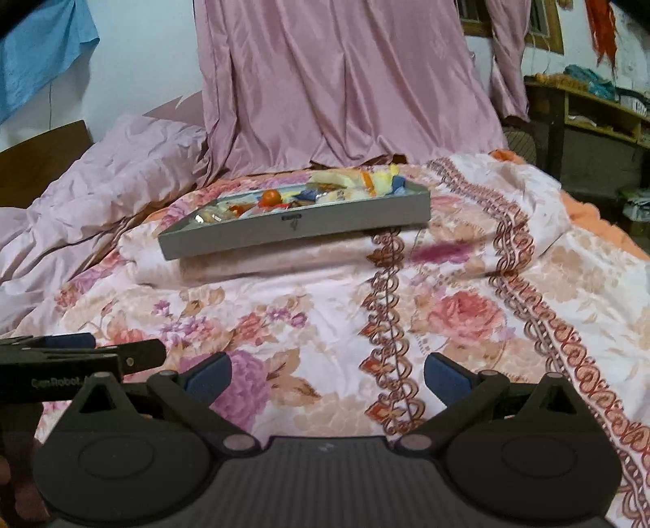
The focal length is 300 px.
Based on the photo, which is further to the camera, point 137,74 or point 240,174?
point 137,74

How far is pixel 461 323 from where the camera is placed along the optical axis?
0.301 metres

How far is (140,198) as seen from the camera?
2.435 ft

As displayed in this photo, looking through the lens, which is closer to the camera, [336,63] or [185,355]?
[185,355]

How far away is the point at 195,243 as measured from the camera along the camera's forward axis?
1.145ft

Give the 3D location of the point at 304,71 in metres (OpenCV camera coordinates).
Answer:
(-0.082, -0.710, 0.833)

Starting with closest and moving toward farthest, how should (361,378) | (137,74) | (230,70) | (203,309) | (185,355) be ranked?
(361,378) < (185,355) < (203,309) < (230,70) < (137,74)

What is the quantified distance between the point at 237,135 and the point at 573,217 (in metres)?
1.122

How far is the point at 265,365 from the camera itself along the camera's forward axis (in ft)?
0.991

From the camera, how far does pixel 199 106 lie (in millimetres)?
1189

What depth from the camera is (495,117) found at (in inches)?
32.39

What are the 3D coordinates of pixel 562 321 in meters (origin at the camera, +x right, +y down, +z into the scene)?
(0.258, 0.044, 0.257)

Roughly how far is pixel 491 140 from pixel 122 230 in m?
1.155

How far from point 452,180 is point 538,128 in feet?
2.621

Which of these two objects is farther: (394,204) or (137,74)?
(137,74)

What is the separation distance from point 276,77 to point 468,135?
0.719 meters

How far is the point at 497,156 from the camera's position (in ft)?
2.437

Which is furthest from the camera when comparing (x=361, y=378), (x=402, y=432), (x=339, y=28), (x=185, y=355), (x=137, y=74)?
(x=137, y=74)

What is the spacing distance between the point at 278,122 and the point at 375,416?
3.435 feet

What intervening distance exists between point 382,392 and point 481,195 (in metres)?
0.351

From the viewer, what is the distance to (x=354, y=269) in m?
0.406

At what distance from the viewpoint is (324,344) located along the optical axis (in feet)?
1.035

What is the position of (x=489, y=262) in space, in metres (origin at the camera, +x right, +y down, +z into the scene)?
(0.201, -0.025, 0.337)
